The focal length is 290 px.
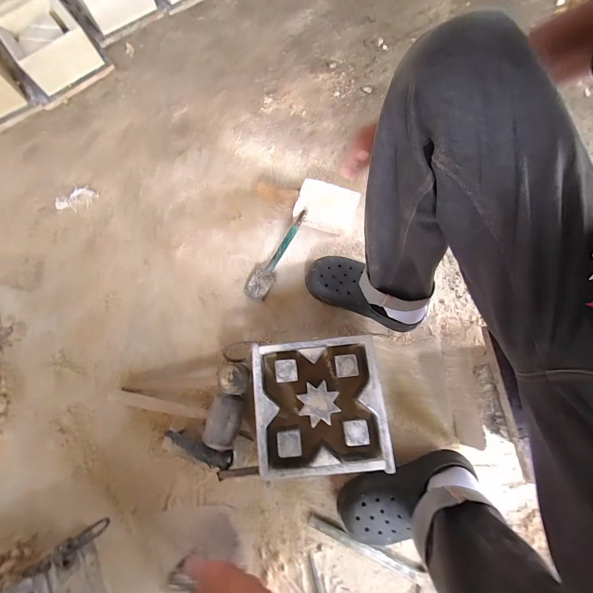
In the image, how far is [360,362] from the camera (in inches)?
23.96

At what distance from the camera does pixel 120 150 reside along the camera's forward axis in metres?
0.820

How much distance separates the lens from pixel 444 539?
39.6 centimetres

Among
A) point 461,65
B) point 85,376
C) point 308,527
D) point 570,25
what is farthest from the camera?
point 85,376

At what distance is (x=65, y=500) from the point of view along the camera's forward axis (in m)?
0.603

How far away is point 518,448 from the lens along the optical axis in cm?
47.3

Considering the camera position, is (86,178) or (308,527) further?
(86,178)

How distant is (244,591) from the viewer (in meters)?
0.368

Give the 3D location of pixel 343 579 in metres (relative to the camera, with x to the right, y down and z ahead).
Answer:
(0.091, 0.549, 0.564)

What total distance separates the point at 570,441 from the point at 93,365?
0.841m

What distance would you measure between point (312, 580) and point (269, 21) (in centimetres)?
150.6

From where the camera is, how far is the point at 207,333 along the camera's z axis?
2.248ft

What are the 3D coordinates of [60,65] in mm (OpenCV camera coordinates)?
(-675, -661, 832)

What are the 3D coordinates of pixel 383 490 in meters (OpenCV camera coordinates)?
(0.161, 0.361, 0.542)

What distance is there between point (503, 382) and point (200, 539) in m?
0.591

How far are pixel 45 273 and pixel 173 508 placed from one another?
660 millimetres

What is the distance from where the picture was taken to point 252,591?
1.204ft

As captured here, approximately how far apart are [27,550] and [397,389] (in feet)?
2.681

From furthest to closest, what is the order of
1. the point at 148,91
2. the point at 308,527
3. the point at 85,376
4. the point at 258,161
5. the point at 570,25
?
the point at 148,91 → the point at 258,161 → the point at 85,376 → the point at 308,527 → the point at 570,25

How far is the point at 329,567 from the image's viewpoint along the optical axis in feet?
1.874

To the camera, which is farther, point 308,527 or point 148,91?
point 148,91

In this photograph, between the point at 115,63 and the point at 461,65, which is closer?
the point at 461,65

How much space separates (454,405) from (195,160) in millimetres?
884
